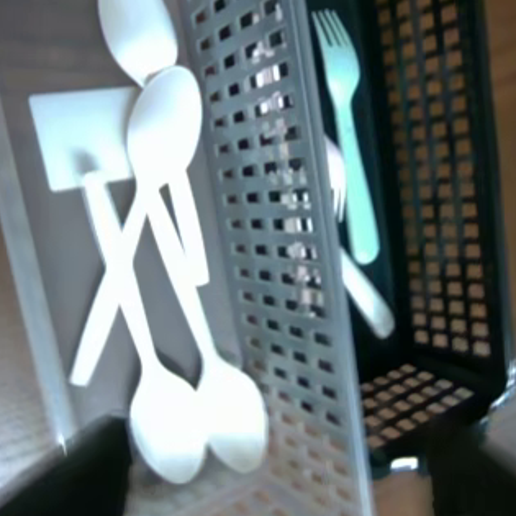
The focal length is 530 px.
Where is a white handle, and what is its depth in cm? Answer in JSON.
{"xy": [369, 298], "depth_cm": 35.0}
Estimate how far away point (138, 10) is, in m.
0.26
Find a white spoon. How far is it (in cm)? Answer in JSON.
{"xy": [161, 126], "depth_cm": 27.3}
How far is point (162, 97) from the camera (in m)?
0.27
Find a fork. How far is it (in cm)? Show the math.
Position in the image: (331, 35)
Opposite edges: (331, 11), (371, 261)
Size in pixels = √((371 - 331)² + (261 - 11)²) = 253 px
True size ≈ 15.9 cm
Depth = focal length · true size / size in pixels = 530 · 15.9 / 253 = 33.3 cm
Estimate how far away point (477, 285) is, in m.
0.32
